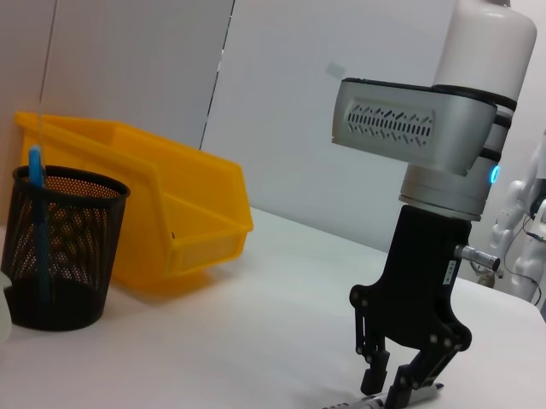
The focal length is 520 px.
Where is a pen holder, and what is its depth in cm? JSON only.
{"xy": [60, 247], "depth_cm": 36.9}
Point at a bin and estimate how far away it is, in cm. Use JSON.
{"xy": [197, 214], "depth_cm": 57.1}
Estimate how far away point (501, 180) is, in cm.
231.8
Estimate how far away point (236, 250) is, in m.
0.545
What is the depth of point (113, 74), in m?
0.633
